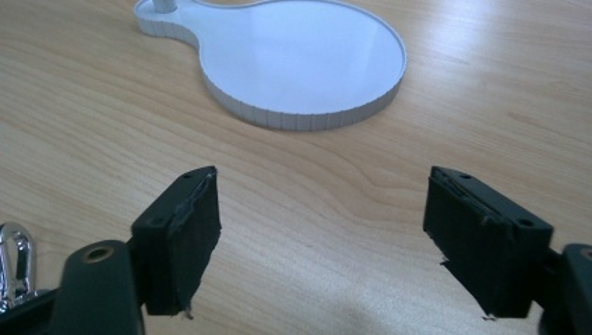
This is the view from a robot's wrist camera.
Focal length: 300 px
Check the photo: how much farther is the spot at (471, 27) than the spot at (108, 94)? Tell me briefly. It's 6.4 centimetres deeper.
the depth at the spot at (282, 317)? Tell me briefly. Its depth is about 14.0 centimetres.
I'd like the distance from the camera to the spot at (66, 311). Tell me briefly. Approximately 4.9 centimetres.
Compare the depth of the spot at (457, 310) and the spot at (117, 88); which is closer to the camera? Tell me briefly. Should be the spot at (457, 310).
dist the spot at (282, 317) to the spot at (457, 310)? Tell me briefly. Just about 8.3 centimetres.
